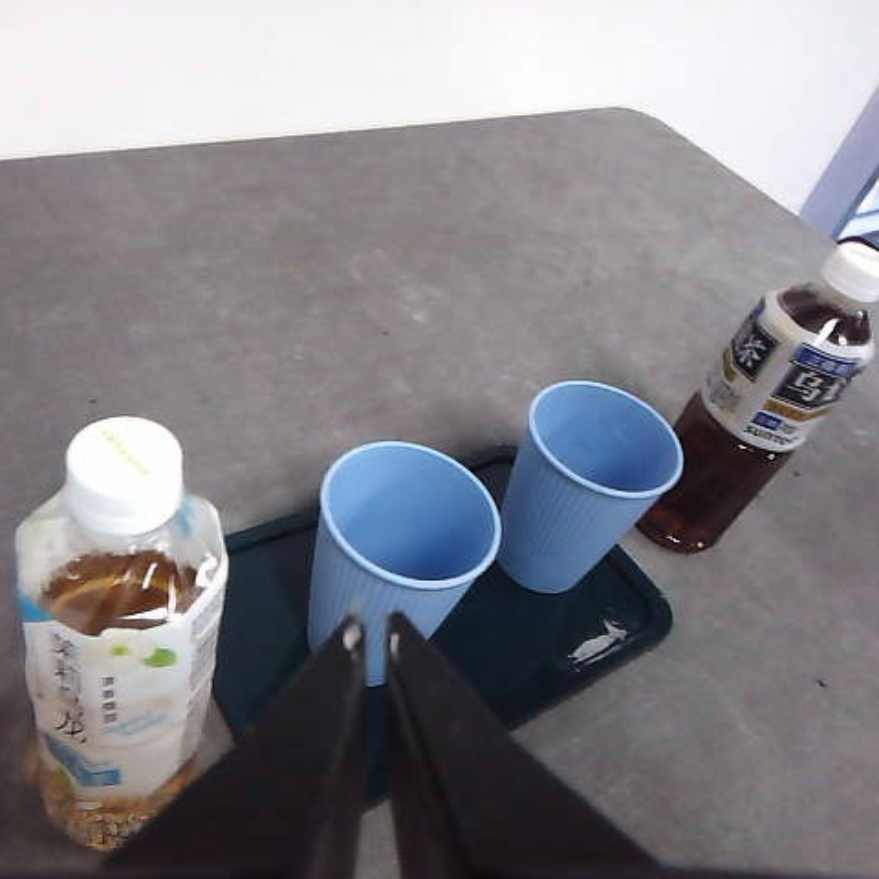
Straight-line range from the fingertips to the white cap at pixel x=125, y=462: 12.9 centimetres.
If you compare the dark bottle at pixel x=804, y=343 and the pale oolong bottle at pixel x=119, y=557, the one nearest the gripper jaws is the pale oolong bottle.
